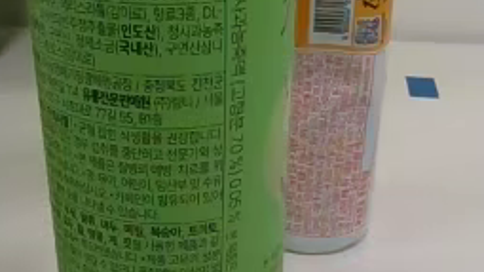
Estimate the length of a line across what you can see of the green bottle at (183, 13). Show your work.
Physical span ≈ 5.8 cm
Edges: (29, 13), (293, 13)
Apparent span = 293 - 29 = 264 px
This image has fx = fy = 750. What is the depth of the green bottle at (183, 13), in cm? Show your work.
Distance from the camera = focal length * physical span / apparent span = 750 * 5.8 / 264 = 16.5 cm
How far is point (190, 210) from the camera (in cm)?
17.1
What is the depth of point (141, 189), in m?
0.17
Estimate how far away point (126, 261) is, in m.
0.18
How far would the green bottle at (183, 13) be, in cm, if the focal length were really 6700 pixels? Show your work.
Distance from the camera = focal length * physical span / apparent span = 6700 * 5.8 / 264 = 147.2 cm
